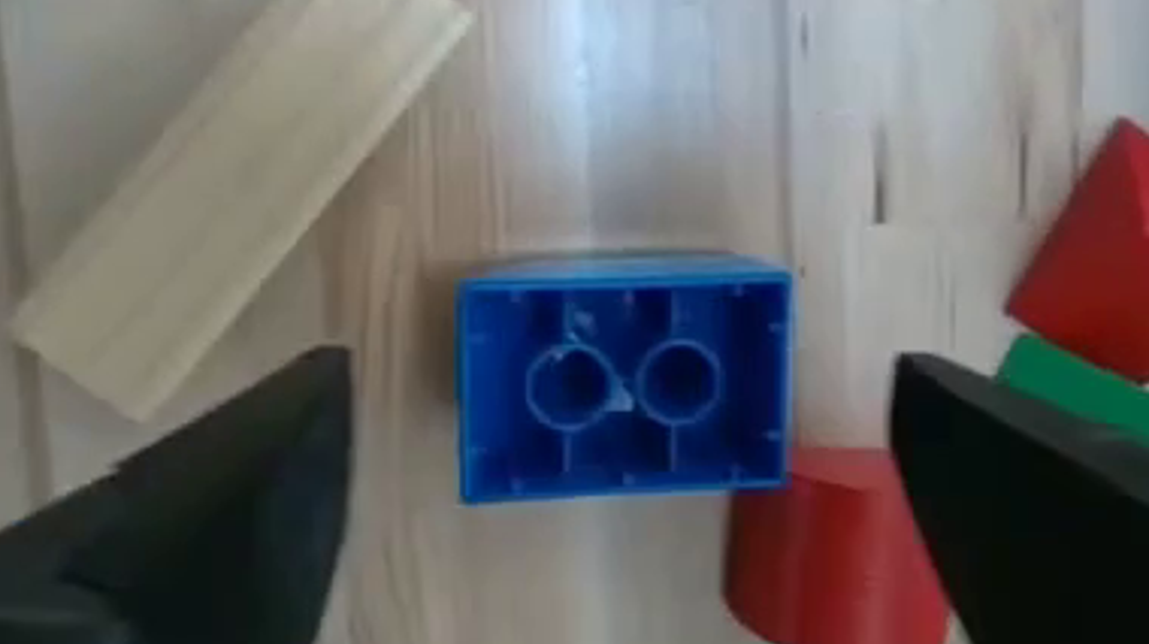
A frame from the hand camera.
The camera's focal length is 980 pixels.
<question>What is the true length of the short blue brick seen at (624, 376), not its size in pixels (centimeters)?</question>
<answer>4.7 cm.</answer>
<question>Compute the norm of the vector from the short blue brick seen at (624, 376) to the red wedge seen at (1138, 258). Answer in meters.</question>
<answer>0.086 m.</answer>
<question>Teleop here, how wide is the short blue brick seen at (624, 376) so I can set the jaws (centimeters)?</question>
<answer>3.3 cm.</answer>
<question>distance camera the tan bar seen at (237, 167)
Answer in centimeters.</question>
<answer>13.7 cm.</answer>
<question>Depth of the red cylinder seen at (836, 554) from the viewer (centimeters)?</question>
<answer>15.1 cm.</answer>
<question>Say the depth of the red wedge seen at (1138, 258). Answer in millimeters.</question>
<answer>155 mm.</answer>
